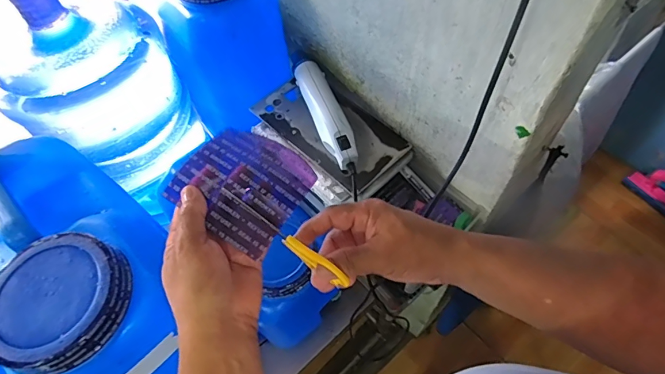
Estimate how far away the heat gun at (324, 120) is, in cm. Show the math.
Edges: (299, 51), (352, 173)
Real span ≈ 20.0 cm
Apparent span = √((352 - 299)² + (173 - 51)²) = 133 px
Focal length ≈ 430 px
Distance = focal length · real span / apparent span = 430 · 20.0 / 133 = 64.7 cm
